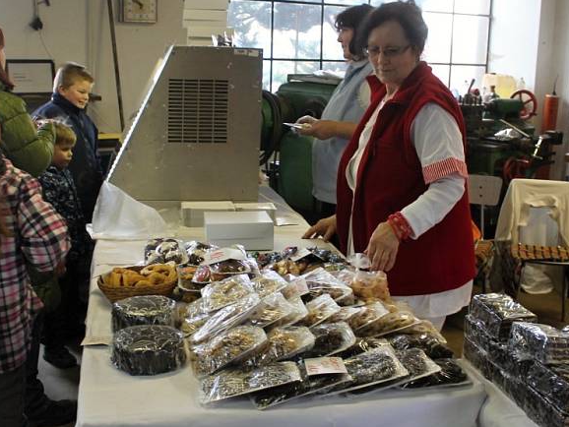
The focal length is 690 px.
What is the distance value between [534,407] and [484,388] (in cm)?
14

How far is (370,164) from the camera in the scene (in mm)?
1994

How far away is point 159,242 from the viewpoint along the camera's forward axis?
6.82ft

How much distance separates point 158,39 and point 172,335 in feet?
14.1

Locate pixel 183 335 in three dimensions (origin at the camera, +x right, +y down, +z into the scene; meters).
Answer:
(-0.22, 0.27, 1.48)

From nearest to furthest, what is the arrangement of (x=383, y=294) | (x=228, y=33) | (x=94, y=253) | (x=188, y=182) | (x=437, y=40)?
(x=383, y=294) < (x=94, y=253) < (x=188, y=182) < (x=228, y=33) < (x=437, y=40)

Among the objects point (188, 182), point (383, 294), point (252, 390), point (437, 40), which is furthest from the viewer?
point (437, 40)

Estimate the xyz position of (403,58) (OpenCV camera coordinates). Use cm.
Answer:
(32, -42, 187)

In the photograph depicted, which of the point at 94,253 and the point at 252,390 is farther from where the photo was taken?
the point at 94,253

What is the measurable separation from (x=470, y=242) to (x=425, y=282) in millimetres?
203

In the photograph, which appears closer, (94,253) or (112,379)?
(112,379)

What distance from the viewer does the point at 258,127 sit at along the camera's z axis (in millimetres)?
2677

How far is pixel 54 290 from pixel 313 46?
15.7 feet

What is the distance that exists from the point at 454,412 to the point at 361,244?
86cm

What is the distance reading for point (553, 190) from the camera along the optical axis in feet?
14.2

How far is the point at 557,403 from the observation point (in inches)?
45.8

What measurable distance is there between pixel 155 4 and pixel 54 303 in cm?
322

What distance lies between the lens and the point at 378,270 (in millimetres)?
1751

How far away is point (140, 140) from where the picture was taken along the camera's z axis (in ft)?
8.45

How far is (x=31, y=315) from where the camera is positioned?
1.88 metres

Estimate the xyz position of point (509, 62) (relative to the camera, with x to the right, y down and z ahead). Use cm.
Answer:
(251, -169, 785)

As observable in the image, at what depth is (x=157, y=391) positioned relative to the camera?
128cm

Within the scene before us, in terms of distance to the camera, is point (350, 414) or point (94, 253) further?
point (94, 253)
